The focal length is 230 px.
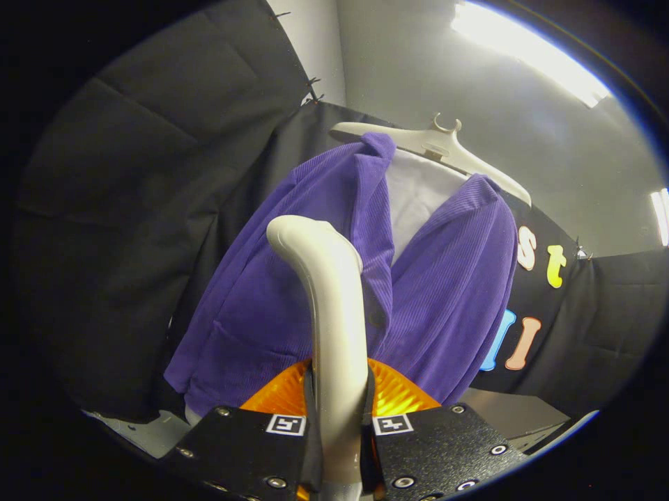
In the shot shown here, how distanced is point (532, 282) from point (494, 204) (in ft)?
2.890

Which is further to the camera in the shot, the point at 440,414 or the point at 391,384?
the point at 391,384

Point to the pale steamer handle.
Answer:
[335, 313]

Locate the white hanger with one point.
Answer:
(444,149)

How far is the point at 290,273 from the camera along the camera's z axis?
0.256 metres

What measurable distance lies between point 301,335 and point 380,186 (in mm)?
228

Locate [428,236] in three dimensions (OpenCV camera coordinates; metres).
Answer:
(0.110, -0.019, 0.250)

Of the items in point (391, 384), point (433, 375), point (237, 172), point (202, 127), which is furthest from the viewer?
point (237, 172)

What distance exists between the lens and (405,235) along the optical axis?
26.4 centimetres

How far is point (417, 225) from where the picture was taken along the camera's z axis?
0.883 ft

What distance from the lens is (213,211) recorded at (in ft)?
2.207

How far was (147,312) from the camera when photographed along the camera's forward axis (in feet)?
1.709

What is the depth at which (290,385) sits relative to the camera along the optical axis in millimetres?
92

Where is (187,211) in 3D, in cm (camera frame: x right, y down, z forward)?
(-45.2, -14.1, 58.8)

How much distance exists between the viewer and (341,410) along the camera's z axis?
8.2cm

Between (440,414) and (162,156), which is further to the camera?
(162,156)

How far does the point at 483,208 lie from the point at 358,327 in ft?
0.861

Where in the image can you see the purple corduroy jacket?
(269, 302)

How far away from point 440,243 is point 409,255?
4.4 cm

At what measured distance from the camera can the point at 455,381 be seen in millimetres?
210
